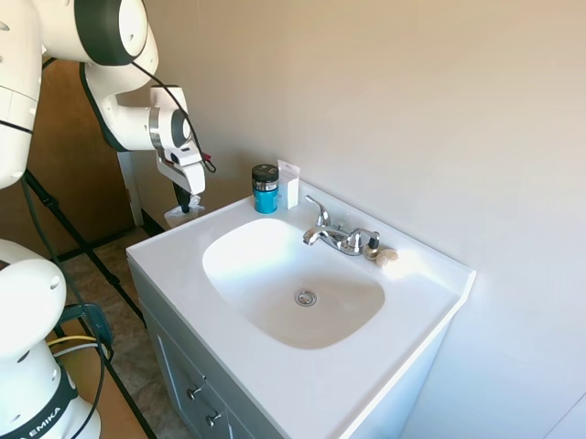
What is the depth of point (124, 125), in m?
0.763
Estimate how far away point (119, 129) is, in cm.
76.0
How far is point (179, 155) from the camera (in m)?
0.876
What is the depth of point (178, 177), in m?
0.939
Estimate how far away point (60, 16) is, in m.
0.380
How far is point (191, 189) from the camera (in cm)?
90.0
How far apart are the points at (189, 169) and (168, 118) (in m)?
0.147
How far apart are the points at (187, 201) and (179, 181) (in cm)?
8.1
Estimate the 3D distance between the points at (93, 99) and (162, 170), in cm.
35.4
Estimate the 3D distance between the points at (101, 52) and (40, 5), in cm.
6.6
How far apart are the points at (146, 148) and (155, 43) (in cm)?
26.8
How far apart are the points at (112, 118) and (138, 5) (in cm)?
36.9
